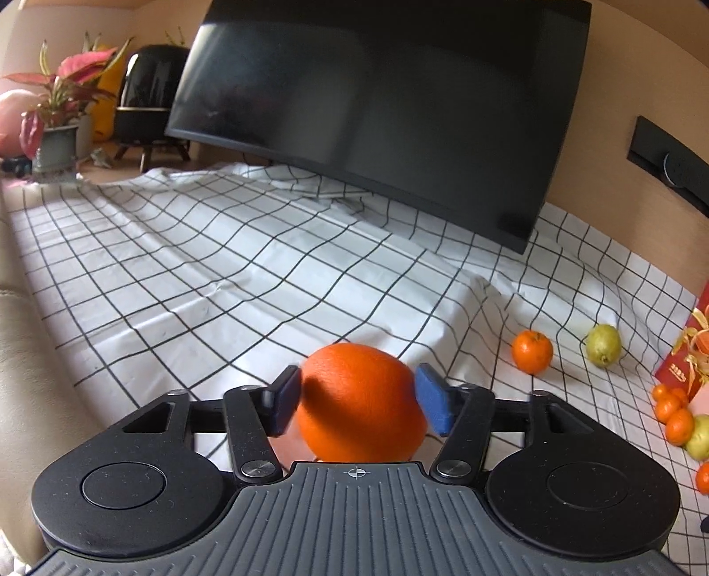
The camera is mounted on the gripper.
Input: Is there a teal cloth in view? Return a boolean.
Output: False
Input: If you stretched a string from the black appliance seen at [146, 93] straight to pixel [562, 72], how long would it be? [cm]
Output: 79.2 centimeters.
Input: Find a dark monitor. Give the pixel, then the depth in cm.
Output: [386, 115], 41.1 centimeters
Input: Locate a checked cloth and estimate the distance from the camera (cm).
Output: [200, 266], 32.4 centimeters
